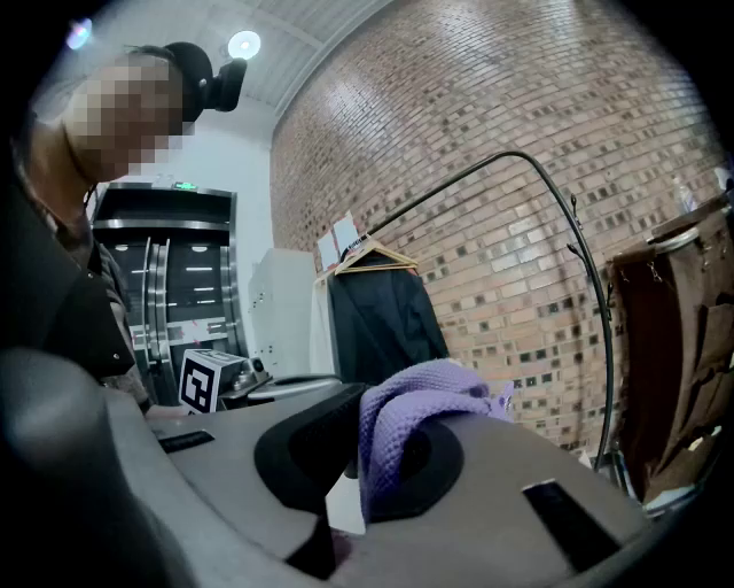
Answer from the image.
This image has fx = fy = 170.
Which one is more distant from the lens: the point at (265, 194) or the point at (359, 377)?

The point at (265, 194).

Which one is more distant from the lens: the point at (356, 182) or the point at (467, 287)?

The point at (356, 182).

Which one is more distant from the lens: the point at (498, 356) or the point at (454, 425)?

The point at (498, 356).

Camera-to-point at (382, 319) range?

~73.0 centimetres.

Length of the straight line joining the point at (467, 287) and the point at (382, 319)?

~44.2 centimetres.

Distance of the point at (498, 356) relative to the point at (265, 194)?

~351.6 centimetres.

